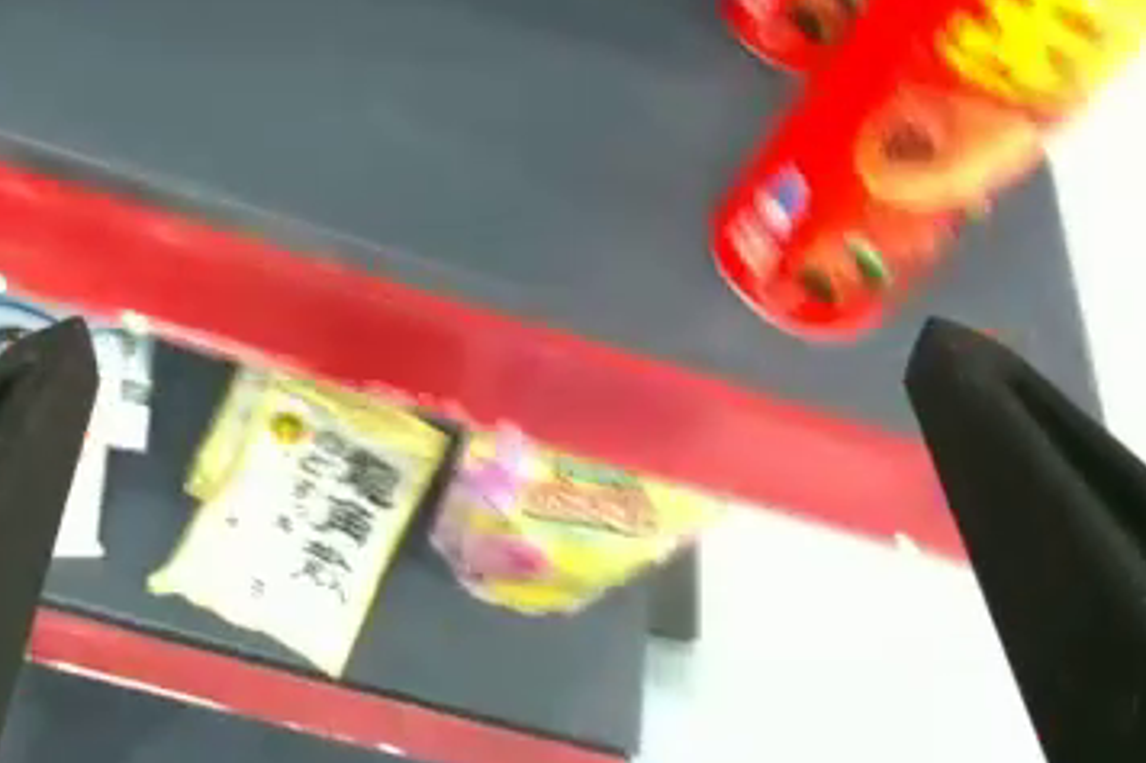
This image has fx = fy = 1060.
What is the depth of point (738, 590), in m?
1.371
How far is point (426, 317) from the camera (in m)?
0.329
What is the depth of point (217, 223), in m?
0.324
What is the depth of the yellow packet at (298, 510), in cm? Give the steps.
Actual size ~ 14.1 cm
Opposite edges: (207, 468), (394, 555)
Apparent size = sqrt((394 - 207)**2 + (555 - 468)**2) = 206 px
Depth = focal length * actual size / apparent size = 1060 * 14.1 / 206 = 72.6 cm
